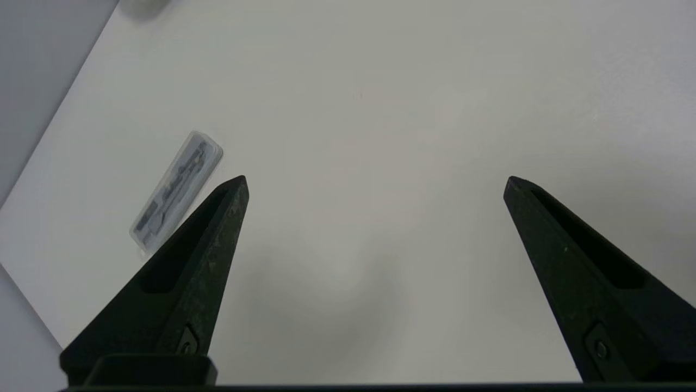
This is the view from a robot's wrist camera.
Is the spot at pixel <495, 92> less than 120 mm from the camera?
No
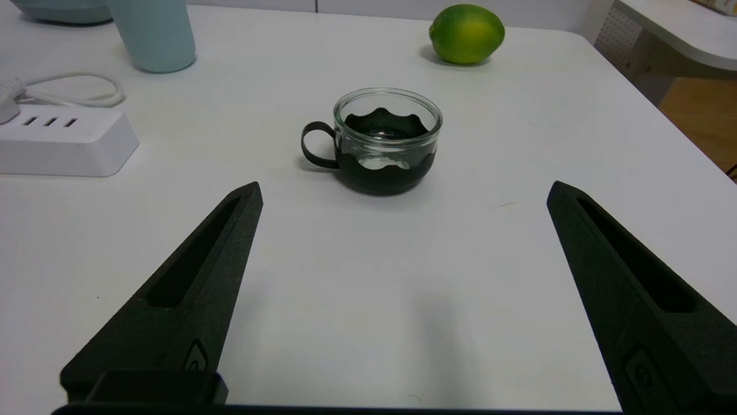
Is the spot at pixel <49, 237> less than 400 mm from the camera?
Yes
